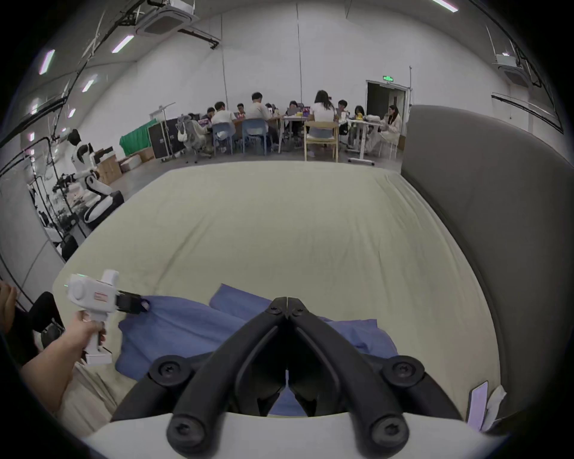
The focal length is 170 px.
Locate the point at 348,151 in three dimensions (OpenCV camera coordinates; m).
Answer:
(1.390, -1.782, 3.447)

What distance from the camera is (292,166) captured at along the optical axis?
3.483 ft

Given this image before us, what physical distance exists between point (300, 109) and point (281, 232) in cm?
420.8

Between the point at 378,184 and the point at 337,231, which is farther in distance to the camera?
the point at 378,184

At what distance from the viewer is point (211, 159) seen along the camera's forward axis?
135.26 inches

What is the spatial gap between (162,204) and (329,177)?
3.055 feet

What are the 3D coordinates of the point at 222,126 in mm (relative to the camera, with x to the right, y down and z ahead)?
(-1267, -2053, 2821)

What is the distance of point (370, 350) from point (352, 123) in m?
4.47

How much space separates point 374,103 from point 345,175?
5.50 metres

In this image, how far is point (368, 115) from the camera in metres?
2.28

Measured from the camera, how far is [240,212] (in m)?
0.65

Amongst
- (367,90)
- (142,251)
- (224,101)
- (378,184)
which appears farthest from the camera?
(224,101)

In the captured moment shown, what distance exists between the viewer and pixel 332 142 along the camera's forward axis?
8.009ft

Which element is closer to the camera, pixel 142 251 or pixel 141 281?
pixel 141 281

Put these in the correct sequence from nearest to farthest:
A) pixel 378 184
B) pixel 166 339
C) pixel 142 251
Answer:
pixel 166 339 → pixel 142 251 → pixel 378 184

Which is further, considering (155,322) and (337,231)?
(337,231)

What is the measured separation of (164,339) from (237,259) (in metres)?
0.29

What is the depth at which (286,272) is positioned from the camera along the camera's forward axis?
421 mm

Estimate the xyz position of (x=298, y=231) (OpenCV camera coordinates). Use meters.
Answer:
(0.037, 0.004, 0.546)

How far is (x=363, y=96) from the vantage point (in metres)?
3.90

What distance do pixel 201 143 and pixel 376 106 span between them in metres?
5.34

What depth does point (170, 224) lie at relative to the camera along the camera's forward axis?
0.61 meters

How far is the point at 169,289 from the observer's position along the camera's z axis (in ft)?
1.22
